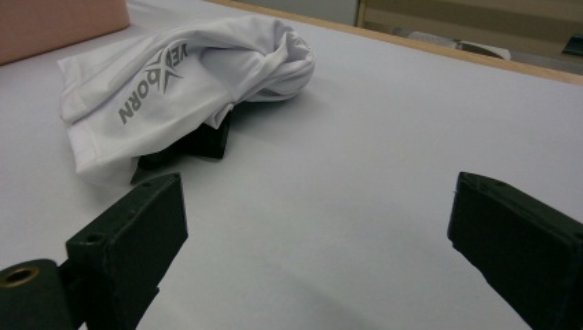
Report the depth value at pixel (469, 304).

Around 14.3 cm.

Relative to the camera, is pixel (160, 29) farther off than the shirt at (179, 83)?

Yes.

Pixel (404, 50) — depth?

Around 38.0 cm.

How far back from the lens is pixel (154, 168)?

Around 21.1 cm.

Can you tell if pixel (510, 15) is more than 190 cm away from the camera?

No.

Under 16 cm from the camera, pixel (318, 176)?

No.

